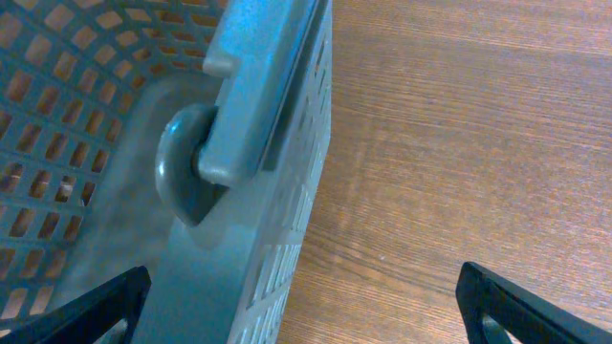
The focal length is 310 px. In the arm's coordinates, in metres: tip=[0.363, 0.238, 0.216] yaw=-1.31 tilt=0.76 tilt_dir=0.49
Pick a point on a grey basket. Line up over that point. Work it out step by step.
Grey basket: pixel (107, 60)
Going straight down, the gripper lands at: (352, 268)
Offset right in the picture ≈ -0.242 m
Offset up in the picture ≈ 0.204 m
Picture right, in the arm's axes = (cos(yaw), sin(yaw)) = (cos(-1.31), sin(-1.31)) = (0.258, -0.966)
Picture up, in the arm's axes = (-sin(yaw), cos(yaw)) = (0.966, 0.258)
Move = offset right × picture right + offset up × picture up = -0.242 × (0.258, -0.966) + 0.204 × (0.966, 0.258) = (0.135, 0.286) m
Goal = tip + move = (0.363, 0.238) + (0.135, 0.286) = (0.498, 0.524) m
Length of the move = √(0.135² + 0.286²) = 0.316 m
Already lined up (within 0.02 m)? 0.316 ≥ 0.02, so no
